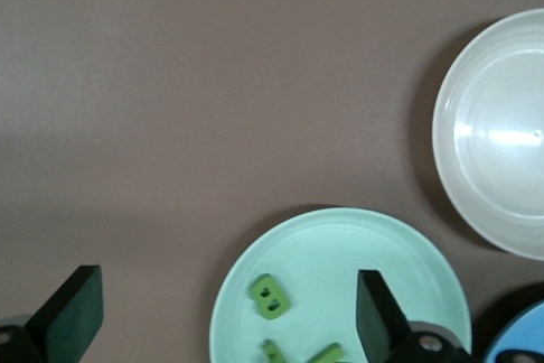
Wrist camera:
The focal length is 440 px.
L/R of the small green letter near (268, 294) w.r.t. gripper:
right
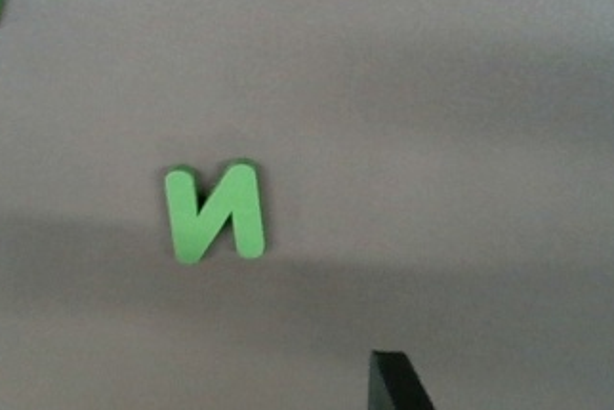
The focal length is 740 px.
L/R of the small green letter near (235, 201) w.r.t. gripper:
right
